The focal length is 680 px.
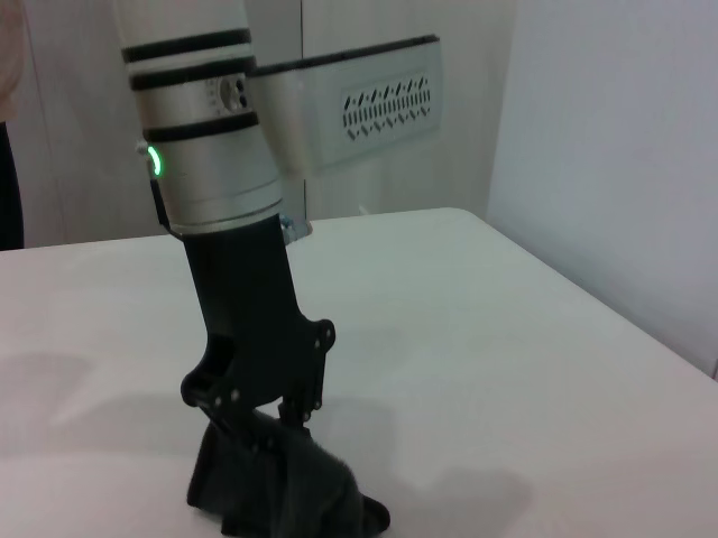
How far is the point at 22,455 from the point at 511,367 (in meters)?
0.351

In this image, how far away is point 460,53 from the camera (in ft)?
3.179

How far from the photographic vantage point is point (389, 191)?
1.223 meters

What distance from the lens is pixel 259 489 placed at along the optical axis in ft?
1.155

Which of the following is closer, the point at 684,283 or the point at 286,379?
the point at 286,379

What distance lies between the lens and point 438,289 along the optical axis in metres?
0.655

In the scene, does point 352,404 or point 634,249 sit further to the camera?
point 634,249

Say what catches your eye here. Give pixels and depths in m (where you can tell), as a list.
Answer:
- panel [359,101]
- rag [282,493]: 0.346 m

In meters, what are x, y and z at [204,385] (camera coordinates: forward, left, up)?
(0.316, 0.075, -0.053)

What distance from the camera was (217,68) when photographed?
0.276 meters

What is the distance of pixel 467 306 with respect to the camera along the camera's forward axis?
62.8 centimetres

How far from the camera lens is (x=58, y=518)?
0.387 m

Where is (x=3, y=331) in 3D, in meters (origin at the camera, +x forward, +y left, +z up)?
(0.555, 0.293, -0.049)

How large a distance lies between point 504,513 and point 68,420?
0.291 metres

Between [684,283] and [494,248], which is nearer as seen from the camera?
[684,283]

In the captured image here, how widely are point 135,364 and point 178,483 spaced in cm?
13.8

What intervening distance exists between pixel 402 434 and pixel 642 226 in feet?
1.066

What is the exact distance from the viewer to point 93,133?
4.460 feet
